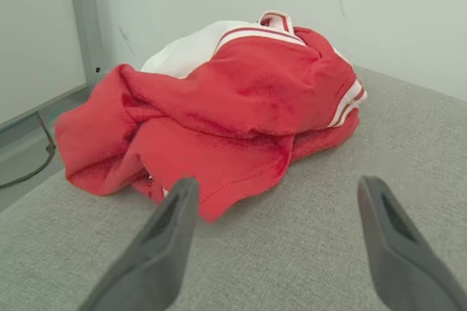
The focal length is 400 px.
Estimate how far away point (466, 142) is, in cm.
35.9
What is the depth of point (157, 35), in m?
0.798
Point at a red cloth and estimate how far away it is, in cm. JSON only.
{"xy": [218, 126], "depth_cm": 25.2}
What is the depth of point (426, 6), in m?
0.565
